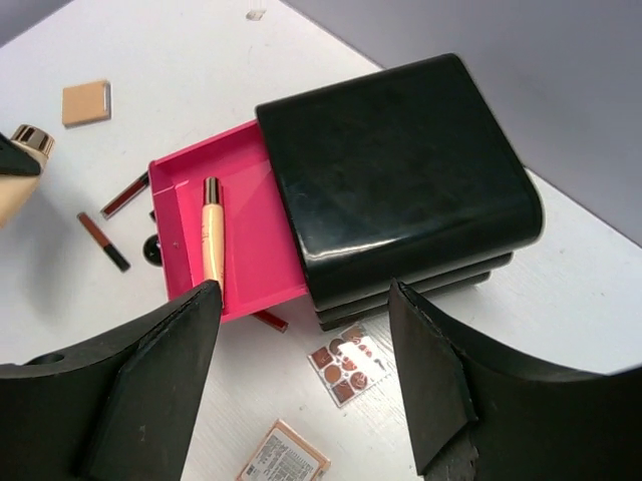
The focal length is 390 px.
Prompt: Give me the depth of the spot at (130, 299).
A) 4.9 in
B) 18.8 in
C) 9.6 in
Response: B) 18.8 in

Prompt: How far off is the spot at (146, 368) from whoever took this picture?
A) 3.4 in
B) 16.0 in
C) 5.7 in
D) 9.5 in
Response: A) 3.4 in

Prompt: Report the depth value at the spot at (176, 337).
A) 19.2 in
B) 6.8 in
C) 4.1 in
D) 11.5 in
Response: C) 4.1 in

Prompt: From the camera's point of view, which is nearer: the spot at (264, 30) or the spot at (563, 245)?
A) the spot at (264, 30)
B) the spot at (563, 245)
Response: B) the spot at (563, 245)

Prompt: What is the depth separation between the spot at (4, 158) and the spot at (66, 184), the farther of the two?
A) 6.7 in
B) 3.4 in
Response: A) 6.7 in

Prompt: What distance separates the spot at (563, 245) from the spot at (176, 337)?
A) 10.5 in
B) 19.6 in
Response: B) 19.6 in

